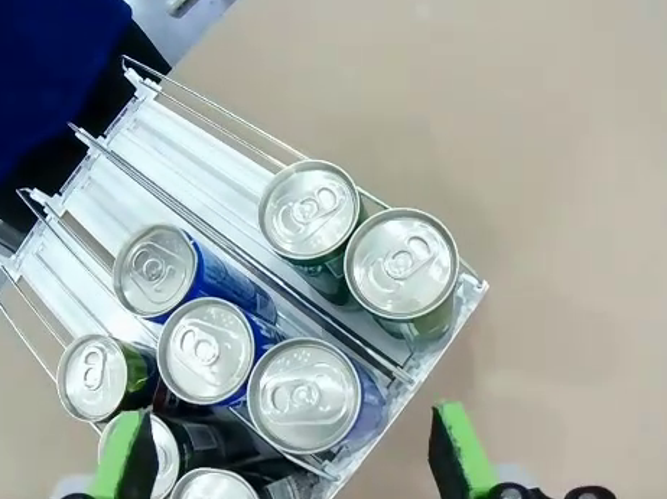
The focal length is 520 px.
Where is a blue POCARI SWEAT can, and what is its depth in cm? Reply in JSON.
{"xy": [315, 401], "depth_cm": 22.2}
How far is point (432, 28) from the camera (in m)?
0.428
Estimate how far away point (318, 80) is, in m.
0.444
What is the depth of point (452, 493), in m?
0.123
